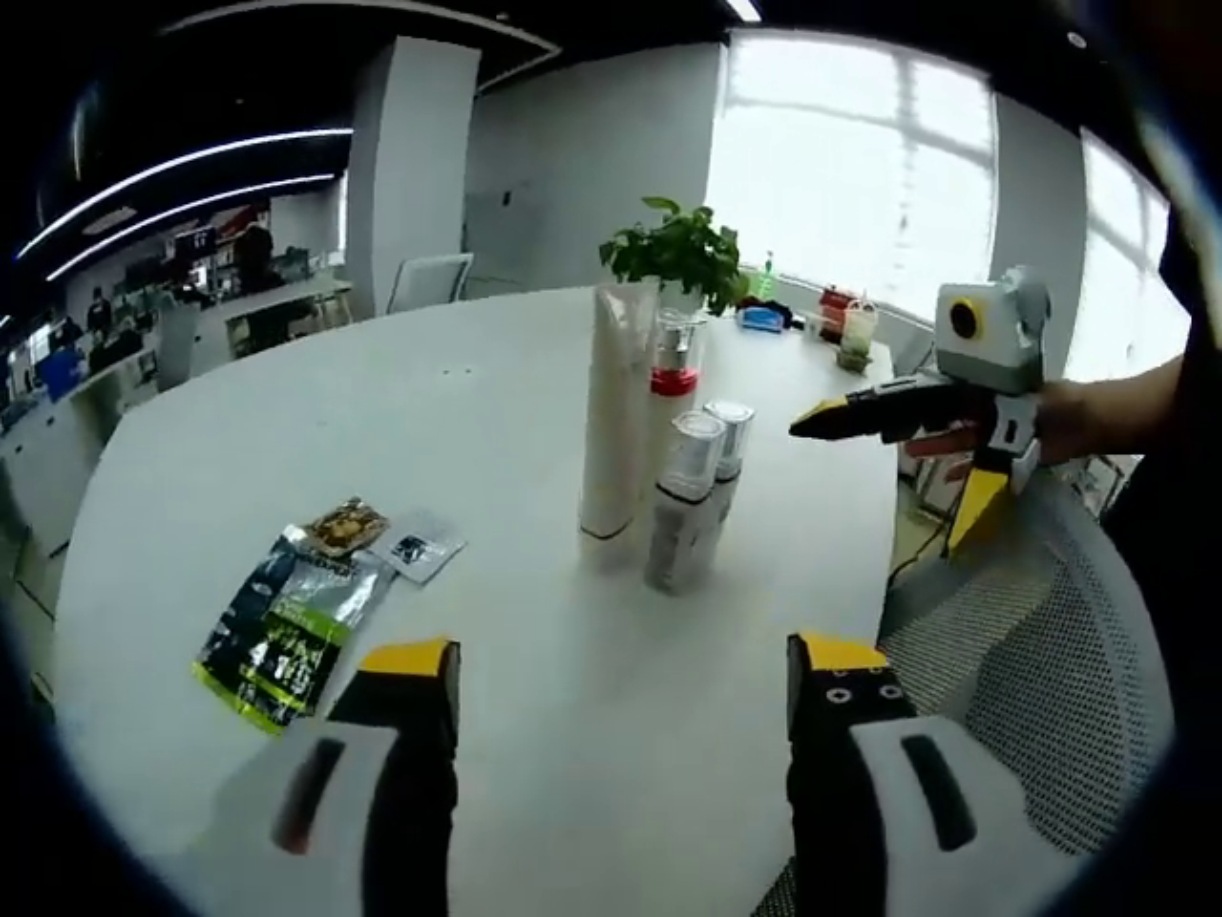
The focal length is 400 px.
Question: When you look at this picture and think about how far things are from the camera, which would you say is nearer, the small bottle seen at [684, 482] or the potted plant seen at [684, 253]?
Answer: the small bottle

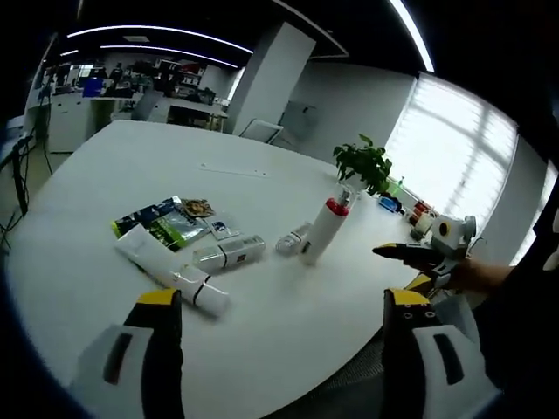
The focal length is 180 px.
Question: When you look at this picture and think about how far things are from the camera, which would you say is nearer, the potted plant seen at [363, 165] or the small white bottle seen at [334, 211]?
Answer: the small white bottle

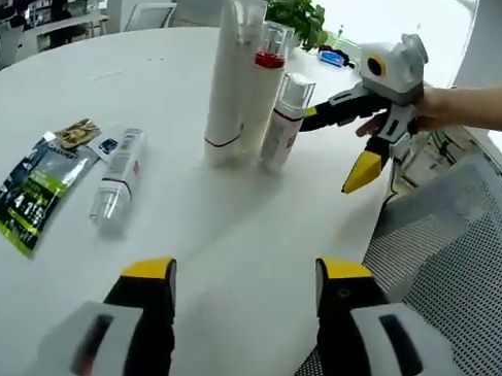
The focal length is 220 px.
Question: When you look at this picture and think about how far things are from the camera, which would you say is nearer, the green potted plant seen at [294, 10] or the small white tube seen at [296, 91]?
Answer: the small white tube

